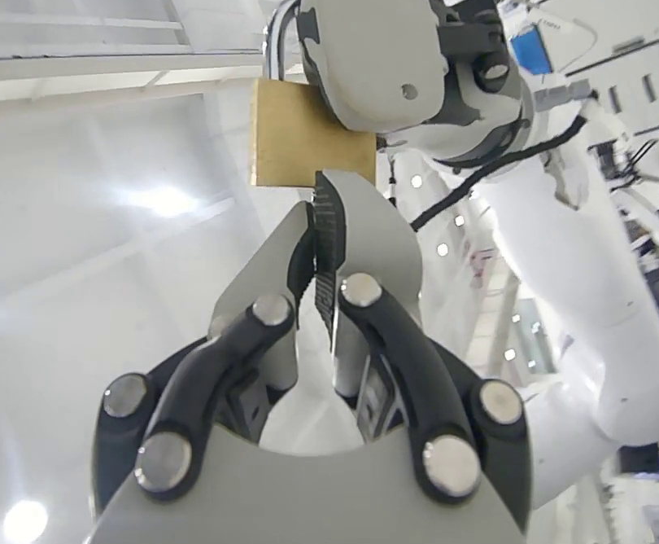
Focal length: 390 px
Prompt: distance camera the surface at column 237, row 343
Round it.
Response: 8 centimetres

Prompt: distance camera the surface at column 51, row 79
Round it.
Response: 234 centimetres

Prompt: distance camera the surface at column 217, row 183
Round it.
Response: 355 centimetres

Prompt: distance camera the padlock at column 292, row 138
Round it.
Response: 12 centimetres

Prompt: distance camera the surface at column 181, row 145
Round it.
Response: 330 centimetres

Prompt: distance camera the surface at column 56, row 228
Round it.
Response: 258 centimetres

